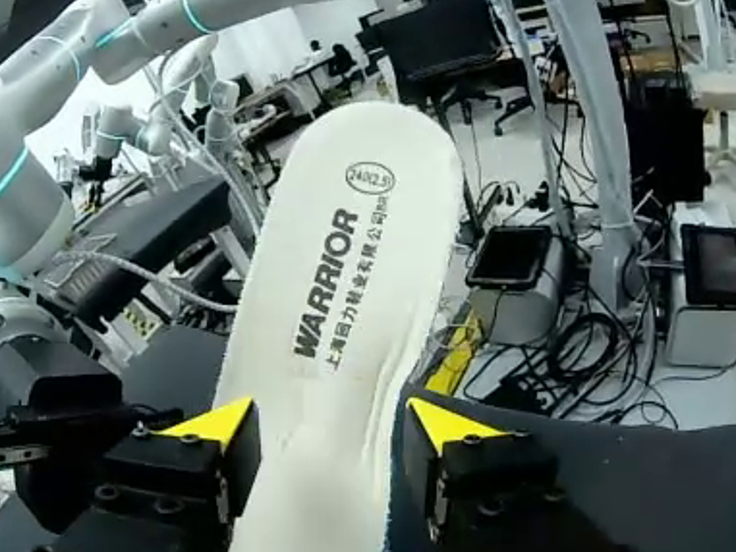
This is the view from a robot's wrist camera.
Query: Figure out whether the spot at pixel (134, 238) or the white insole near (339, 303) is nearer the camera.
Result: Pretty sure it's the white insole near (339, 303).
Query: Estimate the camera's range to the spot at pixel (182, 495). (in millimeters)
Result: That's 70 mm.
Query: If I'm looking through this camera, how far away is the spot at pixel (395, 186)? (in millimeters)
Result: 145 mm from the camera.
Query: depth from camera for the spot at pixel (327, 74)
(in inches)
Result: Depth: 225.3 in.
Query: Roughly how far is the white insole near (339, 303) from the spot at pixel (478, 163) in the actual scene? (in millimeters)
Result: The distance is about 2483 mm.
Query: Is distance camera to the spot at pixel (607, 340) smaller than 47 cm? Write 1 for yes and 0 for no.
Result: 0
